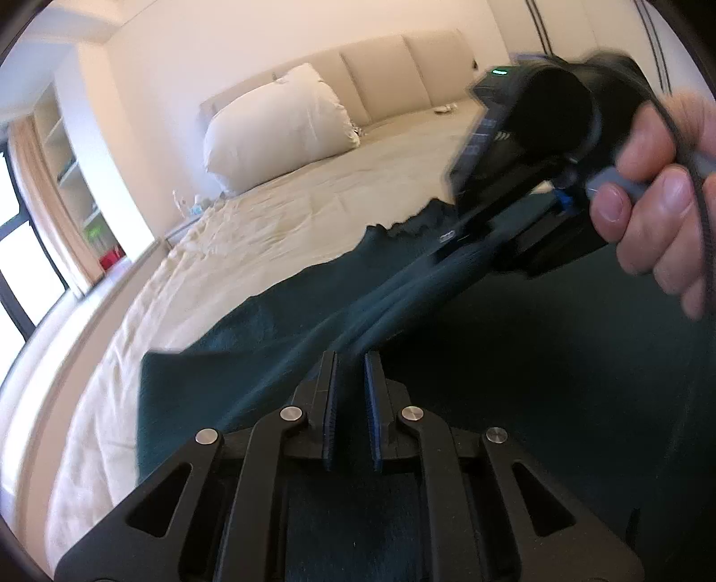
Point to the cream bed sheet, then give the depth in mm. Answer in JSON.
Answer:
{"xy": [313, 214], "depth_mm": 531}

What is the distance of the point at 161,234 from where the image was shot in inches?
66.54

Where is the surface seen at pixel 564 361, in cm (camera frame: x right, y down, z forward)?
(12.6, 4.3, 12.3)

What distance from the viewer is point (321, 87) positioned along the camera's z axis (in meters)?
0.999

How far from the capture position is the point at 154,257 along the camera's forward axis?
4.970ft

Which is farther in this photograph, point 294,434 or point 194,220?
point 194,220

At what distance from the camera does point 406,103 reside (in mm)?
1672

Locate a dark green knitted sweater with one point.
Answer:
(268, 322)

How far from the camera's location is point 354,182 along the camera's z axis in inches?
24.87

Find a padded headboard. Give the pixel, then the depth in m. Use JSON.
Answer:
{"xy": [393, 75], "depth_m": 1.561}

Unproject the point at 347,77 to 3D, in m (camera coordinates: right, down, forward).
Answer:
(-0.024, -1.472, 1.532)

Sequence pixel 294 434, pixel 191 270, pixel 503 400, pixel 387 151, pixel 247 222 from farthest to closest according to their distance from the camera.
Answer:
1. pixel 387 151
2. pixel 247 222
3. pixel 191 270
4. pixel 503 400
5. pixel 294 434

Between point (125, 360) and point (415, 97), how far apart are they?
2.194 metres

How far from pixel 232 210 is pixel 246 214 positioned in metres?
0.203

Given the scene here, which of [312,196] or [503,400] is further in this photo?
[312,196]

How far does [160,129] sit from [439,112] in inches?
82.02

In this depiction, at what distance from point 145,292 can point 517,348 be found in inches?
29.16

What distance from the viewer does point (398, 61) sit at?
4.946ft

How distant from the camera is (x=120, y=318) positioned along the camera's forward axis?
44.03 inches

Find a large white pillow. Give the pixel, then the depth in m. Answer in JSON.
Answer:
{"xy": [277, 121], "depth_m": 0.971}

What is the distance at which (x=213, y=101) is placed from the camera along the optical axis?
1489 mm
